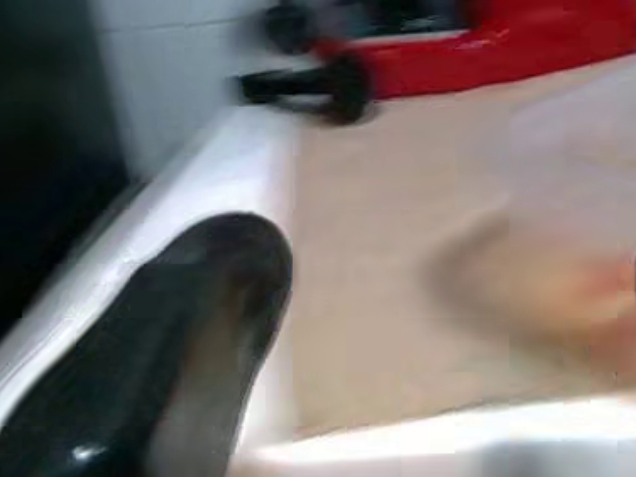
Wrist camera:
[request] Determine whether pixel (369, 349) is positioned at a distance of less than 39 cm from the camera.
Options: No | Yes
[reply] Yes
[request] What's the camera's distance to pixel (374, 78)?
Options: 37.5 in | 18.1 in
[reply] 18.1 in
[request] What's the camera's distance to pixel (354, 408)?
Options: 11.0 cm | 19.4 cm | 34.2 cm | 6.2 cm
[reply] 19.4 cm
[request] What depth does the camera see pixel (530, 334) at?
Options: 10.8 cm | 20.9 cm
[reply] 20.9 cm
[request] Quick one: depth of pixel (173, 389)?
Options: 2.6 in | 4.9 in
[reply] 2.6 in
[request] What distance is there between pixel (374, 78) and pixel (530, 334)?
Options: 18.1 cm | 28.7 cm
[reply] 28.7 cm
